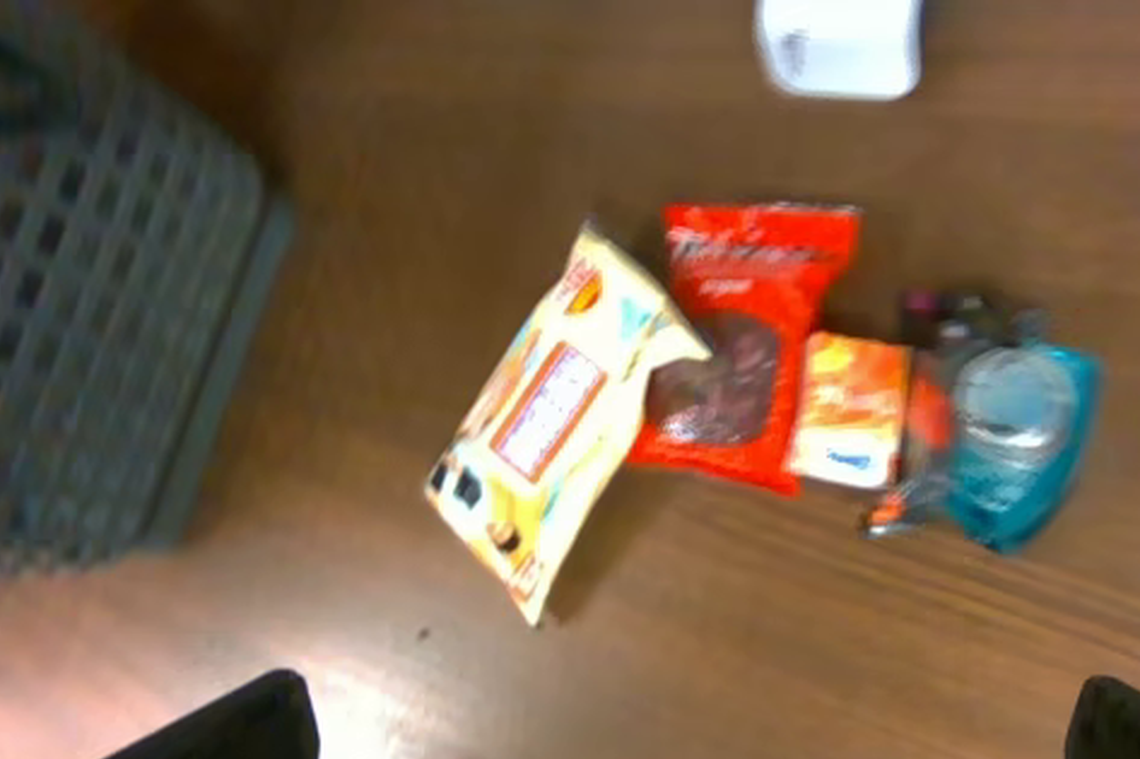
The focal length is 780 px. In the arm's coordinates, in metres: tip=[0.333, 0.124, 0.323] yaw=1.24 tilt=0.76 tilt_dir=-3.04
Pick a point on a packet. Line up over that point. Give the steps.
Packet: pixel (526, 468)
Where the gripper would land: (935, 654)
Error right in the picture ~ -0.226 m
Error up in the picture ~ 0.105 m
Picture right, in the arm's axes = (cos(yaw), sin(yaw)) = (cos(1.24), sin(1.24)) = (0.325, 0.946)
Picture up, in the arm's axes = (-sin(yaw), cos(yaw)) = (-0.946, 0.325)
Move = error right * picture right + error up * picture up = -0.226 * (0.325, 0.946) + 0.105 * (-0.946, 0.325) = (-0.173, -0.180) m
Goal = tip + move = (0.333, 0.124) + (-0.173, -0.180) = (0.160, -0.056) m
Length of the move = sqrt((-0.173)**2 + (-0.180)**2) = 0.250 m
Lined up before moving (within 0.02 m)? 0.250 >= 0.02, so no
